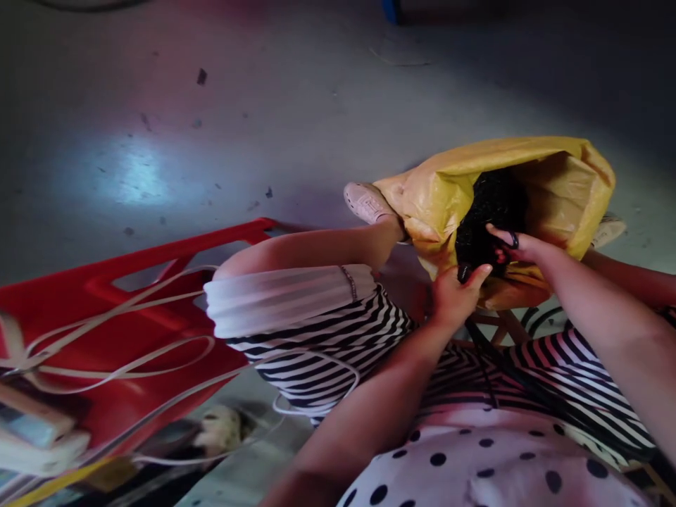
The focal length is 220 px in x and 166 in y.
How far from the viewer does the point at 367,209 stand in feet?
2.04

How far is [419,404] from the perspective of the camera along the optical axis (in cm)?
25.2

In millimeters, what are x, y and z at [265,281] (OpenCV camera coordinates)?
(-54, 31, 230)

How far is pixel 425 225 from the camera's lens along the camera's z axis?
0.43 m

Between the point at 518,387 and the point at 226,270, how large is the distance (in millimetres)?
387

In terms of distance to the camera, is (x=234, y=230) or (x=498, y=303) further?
(x=234, y=230)

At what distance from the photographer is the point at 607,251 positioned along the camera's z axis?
439 millimetres

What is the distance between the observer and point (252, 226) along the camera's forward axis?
0.73 m

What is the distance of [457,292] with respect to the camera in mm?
277

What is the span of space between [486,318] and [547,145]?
594 millimetres

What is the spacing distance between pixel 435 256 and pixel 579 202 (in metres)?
0.31

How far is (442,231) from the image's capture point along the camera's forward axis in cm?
39.3

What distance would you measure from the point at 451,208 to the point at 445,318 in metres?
0.26

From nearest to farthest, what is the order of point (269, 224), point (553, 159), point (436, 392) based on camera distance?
point (436, 392), point (553, 159), point (269, 224)

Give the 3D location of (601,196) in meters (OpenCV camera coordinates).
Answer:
(0.400, -0.123, 0.222)

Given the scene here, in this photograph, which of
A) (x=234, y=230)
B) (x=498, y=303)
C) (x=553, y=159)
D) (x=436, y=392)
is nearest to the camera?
(x=436, y=392)

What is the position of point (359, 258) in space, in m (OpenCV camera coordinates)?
(0.030, 0.009, 0.329)

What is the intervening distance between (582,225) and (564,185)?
0.11 m

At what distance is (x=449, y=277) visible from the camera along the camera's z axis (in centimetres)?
30.3

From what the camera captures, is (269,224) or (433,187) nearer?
(433,187)

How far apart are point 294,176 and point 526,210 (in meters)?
0.64

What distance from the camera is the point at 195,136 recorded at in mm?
787

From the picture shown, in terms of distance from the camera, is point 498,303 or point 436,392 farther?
point 498,303
